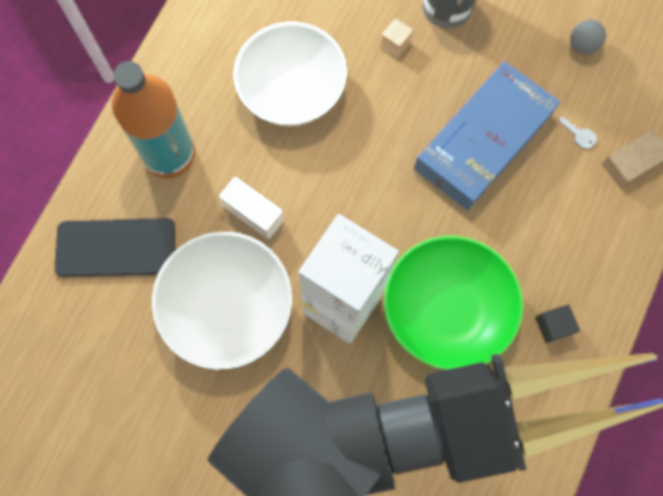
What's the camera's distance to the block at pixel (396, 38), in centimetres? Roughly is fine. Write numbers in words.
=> ninety-one centimetres
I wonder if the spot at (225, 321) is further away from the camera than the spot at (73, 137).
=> no
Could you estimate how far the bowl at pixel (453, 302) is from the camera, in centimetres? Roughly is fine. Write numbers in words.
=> eighty-four centimetres
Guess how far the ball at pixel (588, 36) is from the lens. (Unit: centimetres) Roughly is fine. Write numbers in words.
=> ninety-one centimetres
